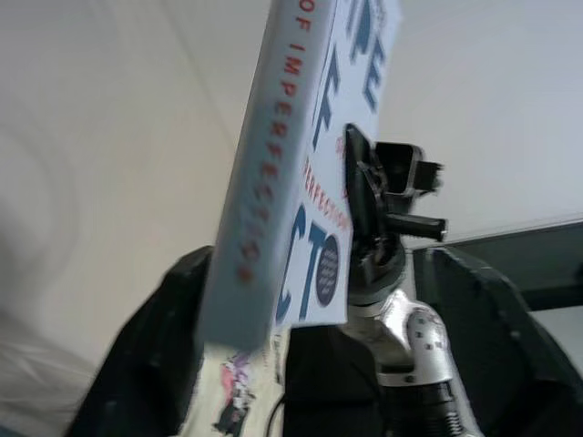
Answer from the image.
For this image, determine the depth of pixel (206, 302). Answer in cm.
Seen from the camera, pixel (206, 302) lies at a depth of 7 cm.
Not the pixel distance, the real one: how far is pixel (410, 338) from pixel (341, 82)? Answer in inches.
The real-world distance between pixel (410, 338) and pixel (341, 82) is approximately 10 in.
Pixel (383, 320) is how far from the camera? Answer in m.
Seen from the camera, pixel (383, 320) lies at a depth of 0.29 m.
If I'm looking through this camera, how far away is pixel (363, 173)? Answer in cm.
Relative to the camera, pixel (363, 173) sits at a depth of 18 cm.
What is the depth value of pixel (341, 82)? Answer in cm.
In this image, the depth of pixel (341, 82) is roughly 12 cm.
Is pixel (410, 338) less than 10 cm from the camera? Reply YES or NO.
NO
